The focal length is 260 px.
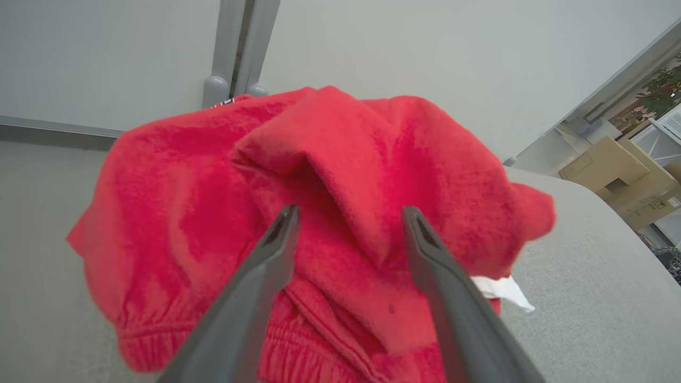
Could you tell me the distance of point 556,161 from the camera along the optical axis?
7.060 feet

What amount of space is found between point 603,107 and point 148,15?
14.741 feet

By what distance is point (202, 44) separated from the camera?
416 mm

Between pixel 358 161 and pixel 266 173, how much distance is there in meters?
0.040

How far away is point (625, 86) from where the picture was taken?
286.8 cm

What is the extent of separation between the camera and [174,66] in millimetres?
429

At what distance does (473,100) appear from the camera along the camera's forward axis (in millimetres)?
675

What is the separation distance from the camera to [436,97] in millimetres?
632

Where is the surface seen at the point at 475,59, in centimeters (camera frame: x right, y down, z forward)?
(30.2, -29.4, 57.4)

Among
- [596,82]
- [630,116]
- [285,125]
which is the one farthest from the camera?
[630,116]

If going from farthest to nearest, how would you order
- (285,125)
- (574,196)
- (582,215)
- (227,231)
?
(574,196) > (582,215) > (227,231) > (285,125)

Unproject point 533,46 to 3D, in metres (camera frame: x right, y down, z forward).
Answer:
(0.444, -0.333, 0.581)

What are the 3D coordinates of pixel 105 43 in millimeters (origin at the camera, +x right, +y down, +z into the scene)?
(-355, -223, 374)

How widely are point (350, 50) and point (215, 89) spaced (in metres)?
0.261

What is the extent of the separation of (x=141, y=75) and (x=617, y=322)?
2.493ft

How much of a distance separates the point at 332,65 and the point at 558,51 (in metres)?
0.559

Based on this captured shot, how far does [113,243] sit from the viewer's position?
11.5 centimetres

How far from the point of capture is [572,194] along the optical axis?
556 mm

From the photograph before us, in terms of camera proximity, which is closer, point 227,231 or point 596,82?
point 227,231

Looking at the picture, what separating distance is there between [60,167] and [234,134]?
1.813ft

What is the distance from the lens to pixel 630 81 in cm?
282.1

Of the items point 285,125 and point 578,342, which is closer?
point 285,125

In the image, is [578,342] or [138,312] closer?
[138,312]
